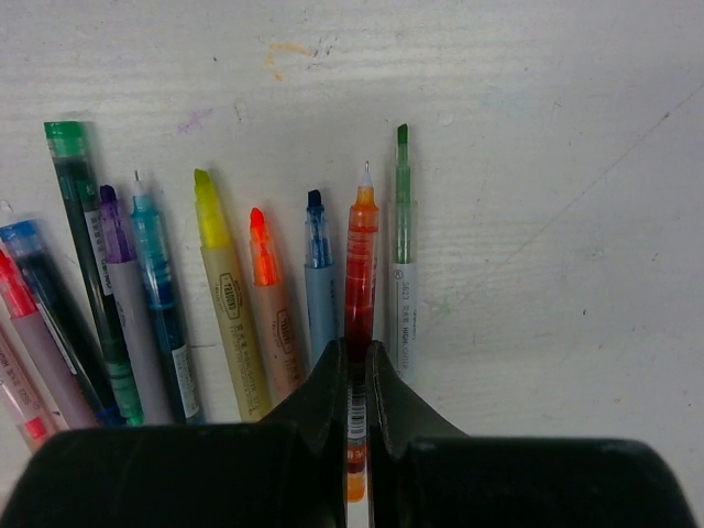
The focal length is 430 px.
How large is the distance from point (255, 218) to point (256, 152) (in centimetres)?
2.2

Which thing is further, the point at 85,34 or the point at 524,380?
the point at 524,380

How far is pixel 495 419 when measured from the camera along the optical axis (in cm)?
17.8

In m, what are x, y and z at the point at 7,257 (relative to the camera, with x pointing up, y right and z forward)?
(0.004, -0.123, 0.149)

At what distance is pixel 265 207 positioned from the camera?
148 mm

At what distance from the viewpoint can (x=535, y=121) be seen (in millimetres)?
140

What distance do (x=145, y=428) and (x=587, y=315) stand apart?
0.544 feet

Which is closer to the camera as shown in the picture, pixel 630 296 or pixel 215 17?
pixel 215 17

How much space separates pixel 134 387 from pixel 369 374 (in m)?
0.104

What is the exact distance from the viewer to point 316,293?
15.0 centimetres

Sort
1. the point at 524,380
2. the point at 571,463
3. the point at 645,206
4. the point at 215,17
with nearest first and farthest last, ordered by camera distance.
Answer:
the point at 571,463, the point at 215,17, the point at 645,206, the point at 524,380

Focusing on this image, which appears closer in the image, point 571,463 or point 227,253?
point 571,463

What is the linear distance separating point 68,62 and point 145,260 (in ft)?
0.214

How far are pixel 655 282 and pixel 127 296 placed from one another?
0.191 metres

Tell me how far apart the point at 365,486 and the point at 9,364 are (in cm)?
14.4

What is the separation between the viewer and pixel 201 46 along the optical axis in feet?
0.433

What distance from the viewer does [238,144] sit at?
14.1cm

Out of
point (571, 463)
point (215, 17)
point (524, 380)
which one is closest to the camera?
point (571, 463)

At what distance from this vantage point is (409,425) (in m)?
0.078

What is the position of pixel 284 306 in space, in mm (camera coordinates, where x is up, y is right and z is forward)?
(-13, -27, 153)

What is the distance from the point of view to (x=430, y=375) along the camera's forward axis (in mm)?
171

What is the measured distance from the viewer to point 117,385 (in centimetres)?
16.1

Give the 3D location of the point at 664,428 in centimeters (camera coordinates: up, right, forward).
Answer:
(-6.7, 12.9, 18.1)
